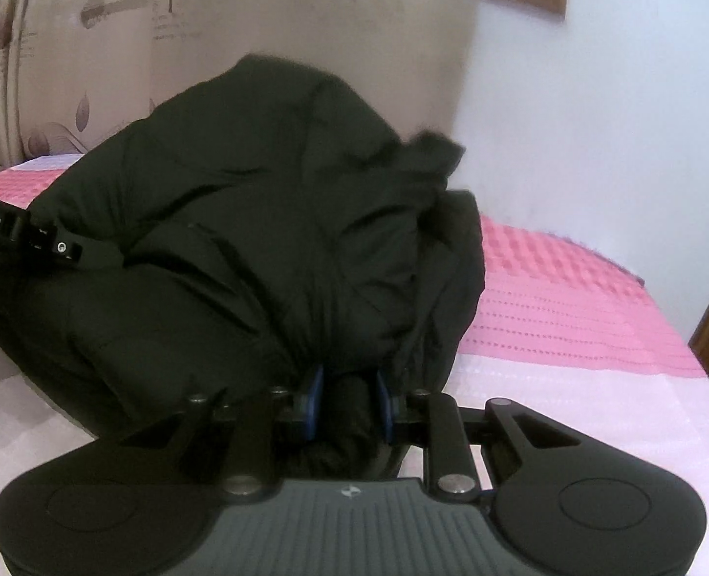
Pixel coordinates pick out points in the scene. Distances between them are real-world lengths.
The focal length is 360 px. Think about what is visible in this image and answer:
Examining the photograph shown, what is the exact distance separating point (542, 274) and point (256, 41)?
1.557 feet

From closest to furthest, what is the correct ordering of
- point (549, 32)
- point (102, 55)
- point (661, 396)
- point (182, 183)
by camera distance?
point (182, 183), point (661, 396), point (549, 32), point (102, 55)

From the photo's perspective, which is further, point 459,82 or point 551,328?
point 459,82

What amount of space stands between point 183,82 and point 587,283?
0.615 m

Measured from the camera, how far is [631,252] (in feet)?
1.499

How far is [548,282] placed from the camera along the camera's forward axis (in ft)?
1.094

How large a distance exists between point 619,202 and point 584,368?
1.172ft

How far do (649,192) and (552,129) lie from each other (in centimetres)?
18.9

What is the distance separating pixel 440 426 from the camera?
0.077 metres

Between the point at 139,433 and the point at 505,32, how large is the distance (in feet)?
1.742

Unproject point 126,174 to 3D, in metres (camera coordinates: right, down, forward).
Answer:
(-0.132, -0.066, 0.174)

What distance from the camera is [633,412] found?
0.619 ft

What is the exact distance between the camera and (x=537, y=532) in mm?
41

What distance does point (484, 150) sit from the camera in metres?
0.451

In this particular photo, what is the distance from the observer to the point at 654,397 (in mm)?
203

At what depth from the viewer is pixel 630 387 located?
0.212 meters

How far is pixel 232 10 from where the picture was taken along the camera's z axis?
0.379 metres

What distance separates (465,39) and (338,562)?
50.4 cm

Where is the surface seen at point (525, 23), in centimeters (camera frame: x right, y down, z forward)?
(22.4, -35.1, 34.7)

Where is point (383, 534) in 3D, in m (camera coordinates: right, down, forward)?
(0.004, 0.036, 0.044)

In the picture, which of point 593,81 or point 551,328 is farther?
point 593,81

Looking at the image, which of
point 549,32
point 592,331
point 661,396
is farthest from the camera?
point 549,32

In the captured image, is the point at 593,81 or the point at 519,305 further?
the point at 593,81
